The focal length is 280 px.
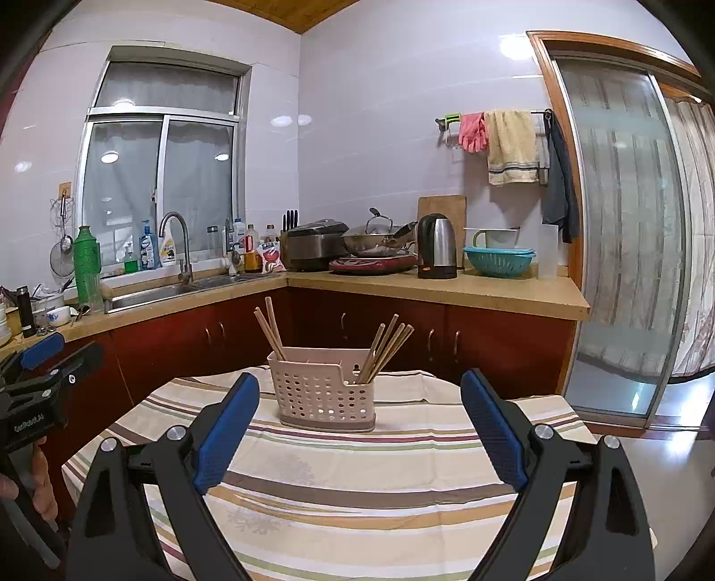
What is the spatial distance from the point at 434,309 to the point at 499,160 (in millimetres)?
755

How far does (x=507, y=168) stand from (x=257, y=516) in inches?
51.21

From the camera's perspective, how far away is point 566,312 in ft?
1.751

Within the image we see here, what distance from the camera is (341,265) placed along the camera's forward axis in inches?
43.85

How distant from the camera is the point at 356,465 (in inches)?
14.92

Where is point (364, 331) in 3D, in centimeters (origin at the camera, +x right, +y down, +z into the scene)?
(1.9, 10.6, 96.7)

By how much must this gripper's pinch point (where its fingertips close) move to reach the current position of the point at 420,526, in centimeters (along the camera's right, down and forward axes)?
(7.7, 24.9, 12.6)

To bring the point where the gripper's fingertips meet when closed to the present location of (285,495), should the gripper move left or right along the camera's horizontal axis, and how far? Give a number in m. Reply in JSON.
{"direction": "left", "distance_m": 0.107}

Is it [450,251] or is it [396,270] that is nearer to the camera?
[450,251]

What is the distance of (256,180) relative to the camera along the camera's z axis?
1.574 metres

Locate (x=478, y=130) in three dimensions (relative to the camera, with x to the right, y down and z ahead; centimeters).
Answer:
(51.8, -74.3, 93.7)

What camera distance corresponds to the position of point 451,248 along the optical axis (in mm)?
918

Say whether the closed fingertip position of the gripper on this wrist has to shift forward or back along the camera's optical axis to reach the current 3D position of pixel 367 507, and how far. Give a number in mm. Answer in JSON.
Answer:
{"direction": "forward", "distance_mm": 166}

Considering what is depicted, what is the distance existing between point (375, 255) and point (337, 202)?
2.326 feet

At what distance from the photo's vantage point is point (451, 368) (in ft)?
2.567

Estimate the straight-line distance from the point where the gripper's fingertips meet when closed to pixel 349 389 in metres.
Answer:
0.331

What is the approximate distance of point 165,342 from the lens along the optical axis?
0.763 meters

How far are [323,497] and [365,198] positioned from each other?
1490 millimetres

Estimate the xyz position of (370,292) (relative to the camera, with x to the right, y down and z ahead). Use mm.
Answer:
(38, -29, 900)

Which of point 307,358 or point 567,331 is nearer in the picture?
point 307,358

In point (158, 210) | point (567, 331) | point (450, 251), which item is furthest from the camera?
point (158, 210)

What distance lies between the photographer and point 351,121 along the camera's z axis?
1456 millimetres

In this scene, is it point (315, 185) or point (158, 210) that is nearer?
point (158, 210)

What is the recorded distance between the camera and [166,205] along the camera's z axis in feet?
4.174

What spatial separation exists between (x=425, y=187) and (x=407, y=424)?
3.839ft

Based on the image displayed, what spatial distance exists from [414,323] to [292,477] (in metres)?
0.589

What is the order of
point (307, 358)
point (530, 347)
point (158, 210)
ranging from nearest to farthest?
point (307, 358) → point (530, 347) → point (158, 210)
